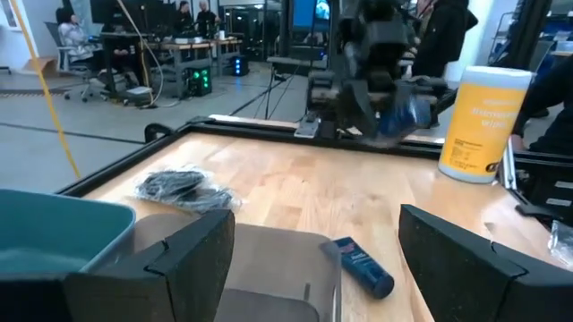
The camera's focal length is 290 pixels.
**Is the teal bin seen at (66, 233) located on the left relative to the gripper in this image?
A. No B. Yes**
B. Yes

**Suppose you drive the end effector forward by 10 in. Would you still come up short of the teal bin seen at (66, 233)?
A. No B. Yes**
A. No

